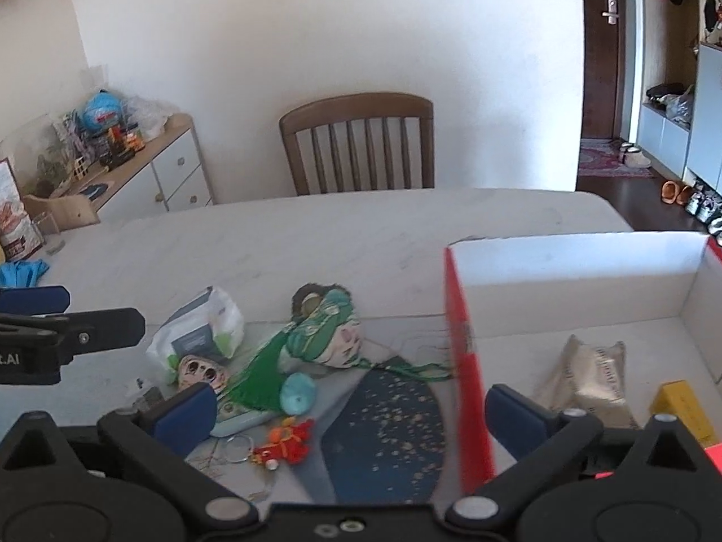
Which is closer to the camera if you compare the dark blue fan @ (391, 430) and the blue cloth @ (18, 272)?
The dark blue fan
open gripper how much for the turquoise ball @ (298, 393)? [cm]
3.2 centimetres
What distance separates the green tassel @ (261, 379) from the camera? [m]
0.366 metres
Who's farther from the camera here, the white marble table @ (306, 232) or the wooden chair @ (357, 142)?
The wooden chair
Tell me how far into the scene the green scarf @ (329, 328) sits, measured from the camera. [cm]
37.3 centimetres
